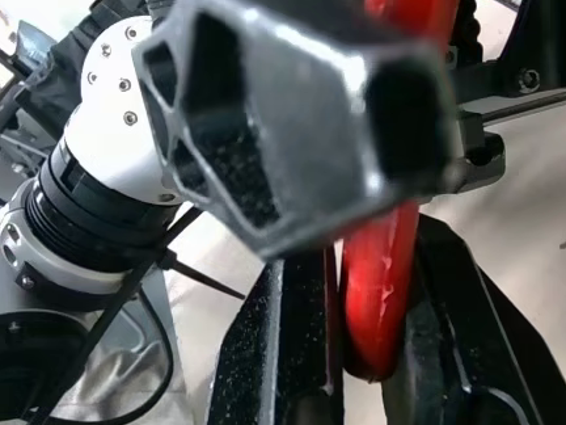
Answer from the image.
[request] how far apart point x=261, y=251 and point x=436, y=285
[A] 5.1 centimeters [B] 2.4 centimeters
[reply] [B] 2.4 centimeters
[request] Range to point x=319, y=310?
[A] 6.6 centimeters [B] 3.2 centimeters
[reply] [A] 6.6 centimeters
[request] point x=121, y=100 or point x=320, y=263 nearer to camera
[A] point x=320, y=263 [B] point x=121, y=100
[reply] [A] point x=320, y=263
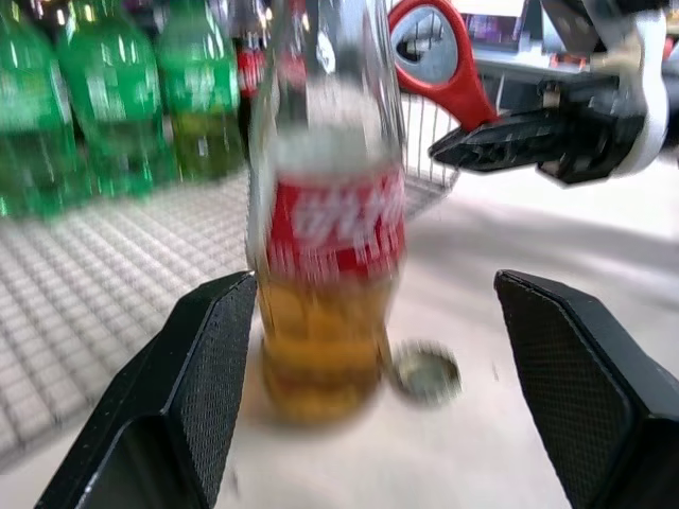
[request] how far apart point x=80, y=331 and point x=364, y=448
[A] 14.8 centimeters [B] 6.9 centimeters
[reply] [A] 14.8 centimeters
[request] Range to point x=622, y=297?
[A] 51.2 centimeters [B] 23.4 centimeters [C] 4.9 centimeters [D] 10.7 centimeters
[reply] [B] 23.4 centimeters
[request] point x=80, y=331 or point x=364, y=448 nearer to camera
[A] point x=364, y=448 [B] point x=80, y=331
[reply] [A] point x=364, y=448
